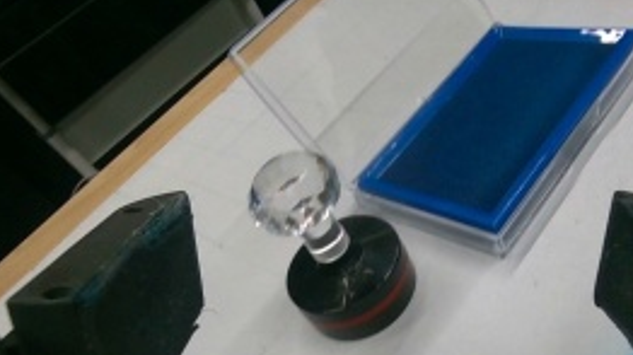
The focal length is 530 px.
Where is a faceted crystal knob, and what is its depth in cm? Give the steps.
Pixel: (295, 187)
Edge pixels: (286, 236), (330, 164)
Span in pixels = √((330 − 286)² + (236 − 164)²) = 84 px
True span ≈ 3.0 cm
Depth = focal length × true span ÷ span in pixels = 530 × 3.0 ÷ 84 = 18.9 cm
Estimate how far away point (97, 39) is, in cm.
150.3
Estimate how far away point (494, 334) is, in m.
0.197
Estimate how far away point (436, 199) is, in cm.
23.3
